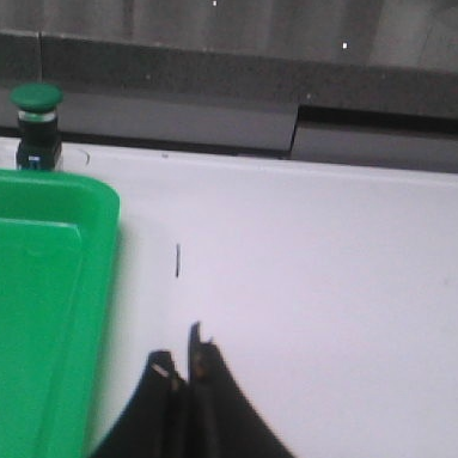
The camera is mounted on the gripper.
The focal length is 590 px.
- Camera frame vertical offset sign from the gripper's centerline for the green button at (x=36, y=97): Up.
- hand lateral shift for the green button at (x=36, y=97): Left by 4.1 inches.
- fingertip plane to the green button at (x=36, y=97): 13.0 inches.
